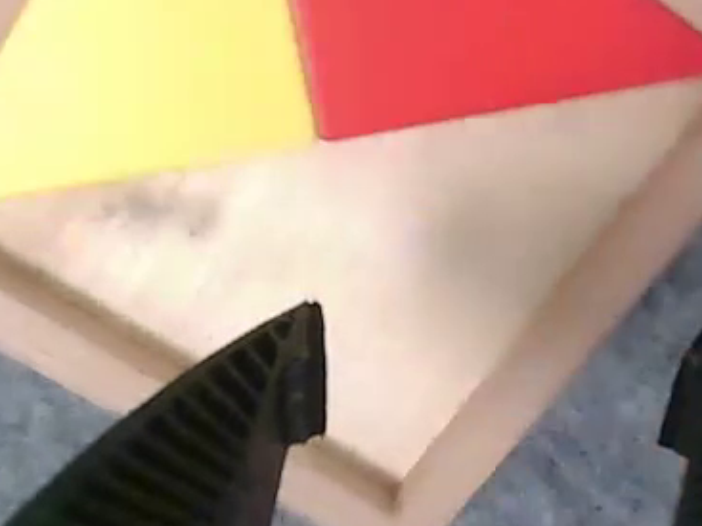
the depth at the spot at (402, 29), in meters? 0.143m
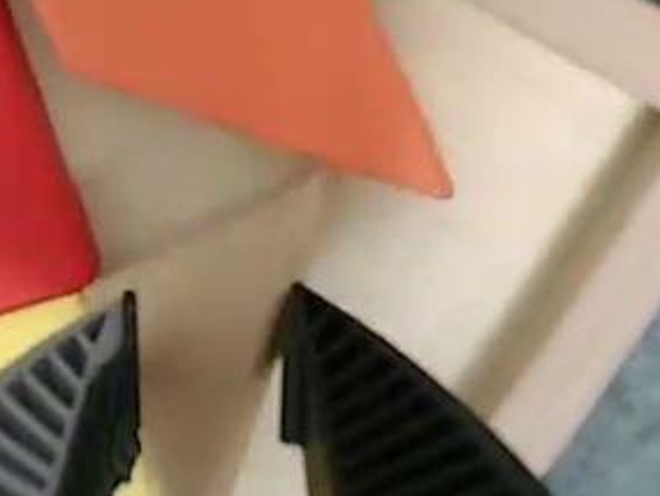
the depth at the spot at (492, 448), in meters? 0.097m
